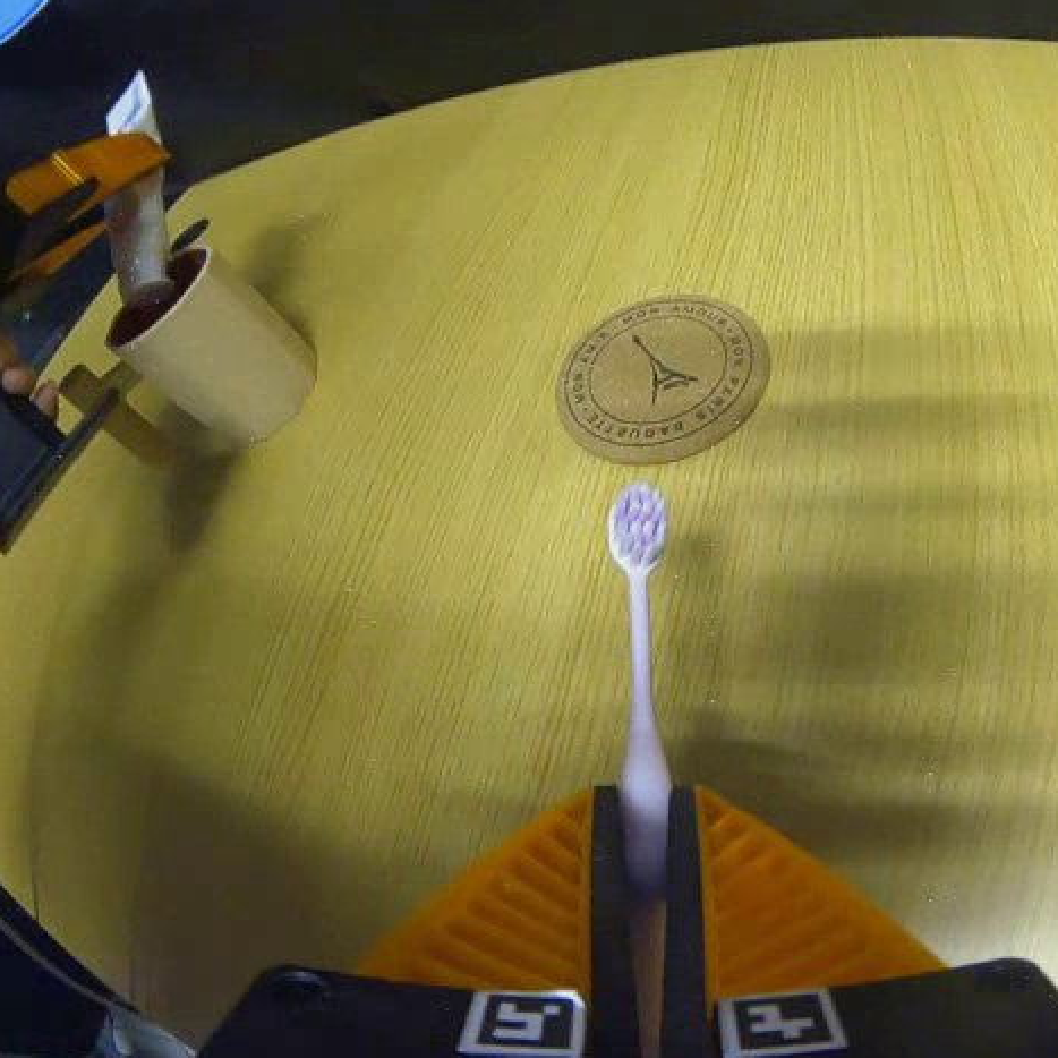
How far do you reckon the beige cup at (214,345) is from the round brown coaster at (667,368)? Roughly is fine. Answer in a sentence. It comes to 9 inches.
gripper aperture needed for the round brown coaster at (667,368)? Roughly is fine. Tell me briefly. About 4 inches.
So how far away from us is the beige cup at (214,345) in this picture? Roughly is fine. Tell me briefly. About 13 inches from the camera.
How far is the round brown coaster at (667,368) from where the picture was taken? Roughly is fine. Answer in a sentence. The camera is 12 inches from the round brown coaster at (667,368).
